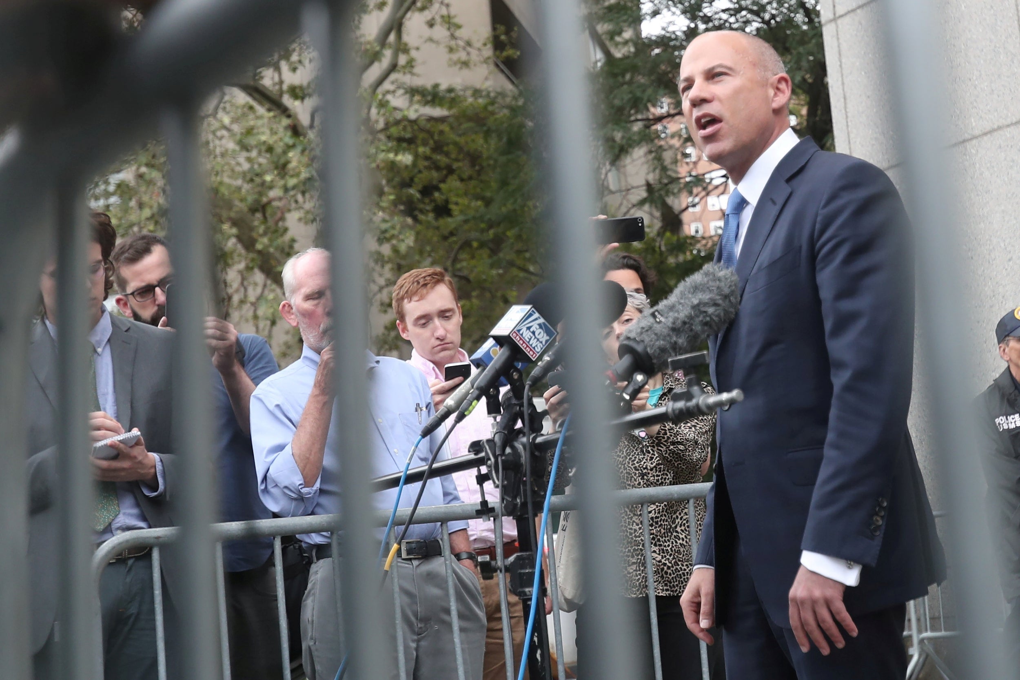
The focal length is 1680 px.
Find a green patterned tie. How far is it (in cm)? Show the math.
Pixel: (103, 487)
Endpoints: (91, 342), (105, 526)
Apparent span = sqrt((105 - 91)^2 + (526 - 342)^2) = 185 px
Physical span: about 37.8 cm
Depth = focal length * physical span / apparent span = 1680 * 37.8 / 185 = 343.3 cm
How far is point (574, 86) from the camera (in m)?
1.580
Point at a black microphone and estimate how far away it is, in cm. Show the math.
Pixel: (516, 342)
Endpoints: (457, 422), (552, 291)
Apparent span = sqrt((552 - 457)^2 + (422 - 291)^2) = 162 px
Physical span: about 27.0 cm
Depth = focal length * physical span / apparent span = 1680 * 27.0 / 162 = 280.0 cm
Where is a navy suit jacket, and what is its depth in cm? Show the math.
Pixel: (822, 390)
Endpoints: (786, 623), (822, 154)
Apparent span = sqrt((822 - 786)^2 + (623 - 154)^2) = 470 px
Physical span: about 77.4 cm
Depth = focal length * physical span / apparent span = 1680 * 77.4 / 470 = 276.7 cm
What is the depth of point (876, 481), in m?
2.682
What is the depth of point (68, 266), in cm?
187.1
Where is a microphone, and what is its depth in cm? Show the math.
Pixel: (496, 351)
Endpoints: (424, 436), (555, 296)
Apparent span = sqrt((555 - 424)^2 + (436 - 296)^2) = 192 px
Physical span: about 34.5 cm
Depth = focal length * physical span / apparent span = 1680 * 34.5 / 192 = 301.9 cm
